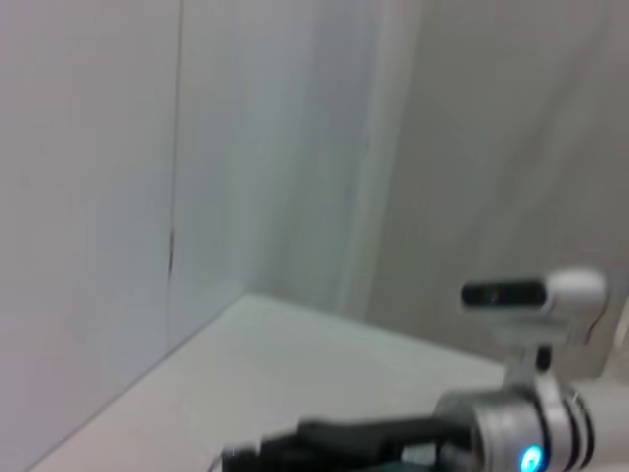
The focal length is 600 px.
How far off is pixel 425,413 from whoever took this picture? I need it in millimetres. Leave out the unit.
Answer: 625
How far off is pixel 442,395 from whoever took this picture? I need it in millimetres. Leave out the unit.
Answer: 660
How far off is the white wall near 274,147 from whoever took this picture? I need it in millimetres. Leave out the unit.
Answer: 785
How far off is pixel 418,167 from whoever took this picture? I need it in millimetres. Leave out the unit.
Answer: 1391
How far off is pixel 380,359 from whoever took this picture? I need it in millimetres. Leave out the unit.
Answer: 715
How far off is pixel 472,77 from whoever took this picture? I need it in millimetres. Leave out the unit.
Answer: 1307
